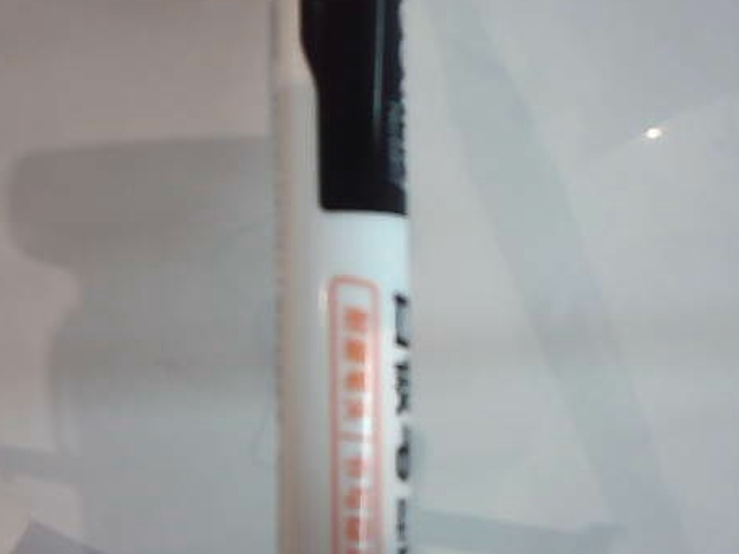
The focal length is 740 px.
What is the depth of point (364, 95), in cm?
8.0
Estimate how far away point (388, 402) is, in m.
0.08
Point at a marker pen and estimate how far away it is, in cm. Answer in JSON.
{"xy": [348, 398], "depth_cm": 7.8}
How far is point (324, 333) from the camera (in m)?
0.08
